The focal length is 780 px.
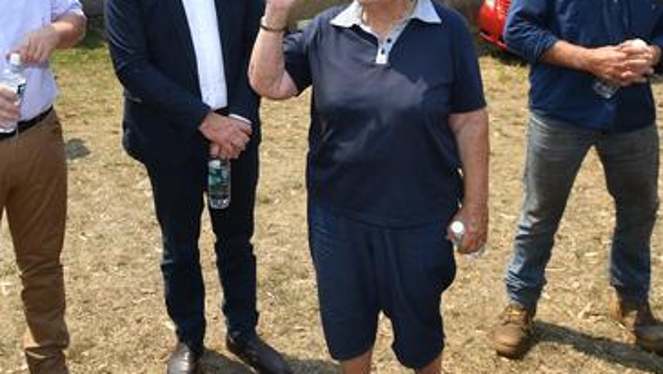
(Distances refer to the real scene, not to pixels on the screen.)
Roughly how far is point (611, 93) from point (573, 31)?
0.31 m

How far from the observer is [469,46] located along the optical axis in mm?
2688

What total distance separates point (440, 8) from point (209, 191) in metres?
1.22

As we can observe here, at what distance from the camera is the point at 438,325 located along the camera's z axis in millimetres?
2993

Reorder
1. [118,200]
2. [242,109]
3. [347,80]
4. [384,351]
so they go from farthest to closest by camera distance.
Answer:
[118,200] > [384,351] > [242,109] > [347,80]

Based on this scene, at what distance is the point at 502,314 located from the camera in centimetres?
397

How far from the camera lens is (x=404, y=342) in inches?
117

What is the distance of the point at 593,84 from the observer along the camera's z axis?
132 inches

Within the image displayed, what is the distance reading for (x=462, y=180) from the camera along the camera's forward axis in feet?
9.38

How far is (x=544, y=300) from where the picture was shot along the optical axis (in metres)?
4.36

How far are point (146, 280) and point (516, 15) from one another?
2.57 meters

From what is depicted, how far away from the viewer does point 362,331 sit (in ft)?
9.83

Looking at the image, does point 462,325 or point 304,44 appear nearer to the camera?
point 304,44

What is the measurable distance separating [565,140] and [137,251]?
2.76m

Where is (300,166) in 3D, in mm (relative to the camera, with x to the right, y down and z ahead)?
(-257, -175, 6484)

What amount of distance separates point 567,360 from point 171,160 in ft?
6.90

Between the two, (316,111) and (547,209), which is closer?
(316,111)

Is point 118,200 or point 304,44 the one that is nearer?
point 304,44

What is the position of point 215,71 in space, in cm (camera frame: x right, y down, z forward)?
(-47, -47, 316)

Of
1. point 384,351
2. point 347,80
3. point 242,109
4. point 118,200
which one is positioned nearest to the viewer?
point 347,80

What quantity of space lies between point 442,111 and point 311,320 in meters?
1.86

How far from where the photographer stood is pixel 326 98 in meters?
2.68

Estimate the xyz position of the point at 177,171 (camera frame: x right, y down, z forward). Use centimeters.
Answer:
(-64, -6, 324)
